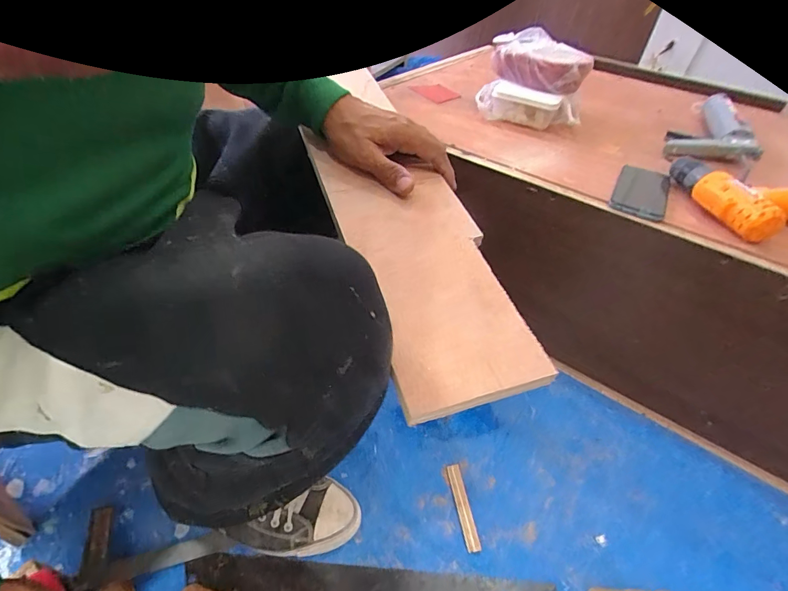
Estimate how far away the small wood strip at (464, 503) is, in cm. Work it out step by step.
Edge pixels: (451, 464), (475, 553)
True size ≈ 13.9 cm
Size in the image = √((475 − 451)² + (553 − 464)²) = 92 px
Focal length ≈ 400 px
Depth = focal length × true size / size in the image = 400 × 13.9 / 92 = 60.4 cm
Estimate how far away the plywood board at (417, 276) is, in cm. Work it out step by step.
Edge pixels: (303, 130), (412, 425)
True size ≈ 30.6 cm
Size in the image = √((412 − 303)² + (425 − 130)²) = 314 px
Depth = focal length × true size / size in the image = 400 × 30.6 / 314 = 39.0 cm
